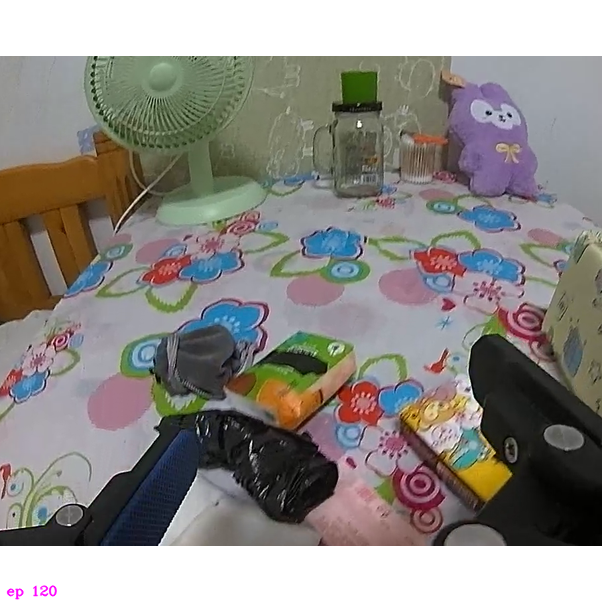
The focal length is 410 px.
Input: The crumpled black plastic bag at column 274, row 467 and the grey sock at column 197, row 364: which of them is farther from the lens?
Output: the grey sock
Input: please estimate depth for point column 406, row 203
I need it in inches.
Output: about 21.9 inches
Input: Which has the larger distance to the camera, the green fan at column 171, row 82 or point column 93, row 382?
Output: the green fan at column 171, row 82
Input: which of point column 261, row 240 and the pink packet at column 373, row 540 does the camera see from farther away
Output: point column 261, row 240
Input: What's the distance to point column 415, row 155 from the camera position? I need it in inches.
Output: about 23.9 inches
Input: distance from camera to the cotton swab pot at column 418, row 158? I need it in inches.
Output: about 24.1 inches
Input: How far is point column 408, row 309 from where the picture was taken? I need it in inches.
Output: about 13.4 inches
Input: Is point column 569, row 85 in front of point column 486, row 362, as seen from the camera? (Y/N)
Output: N
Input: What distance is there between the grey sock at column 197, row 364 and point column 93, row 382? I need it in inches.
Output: about 4.5 inches
